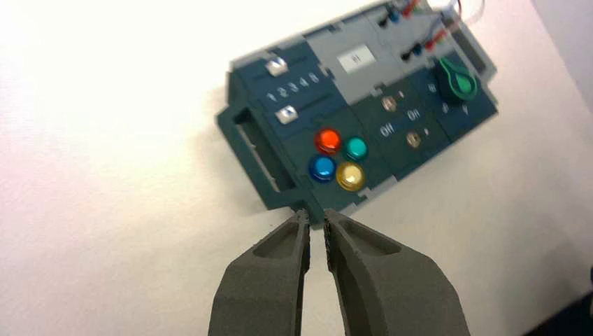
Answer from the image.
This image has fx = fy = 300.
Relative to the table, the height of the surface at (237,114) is 84 millimetres.
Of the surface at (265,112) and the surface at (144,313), the surface at (144,313) is lower.
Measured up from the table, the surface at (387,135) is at 85 millimetres.
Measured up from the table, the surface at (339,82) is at 84 millimetres.
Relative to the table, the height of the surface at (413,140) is 86 millimetres.
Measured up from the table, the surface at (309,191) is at 85 millimetres.
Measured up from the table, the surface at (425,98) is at 85 millimetres.
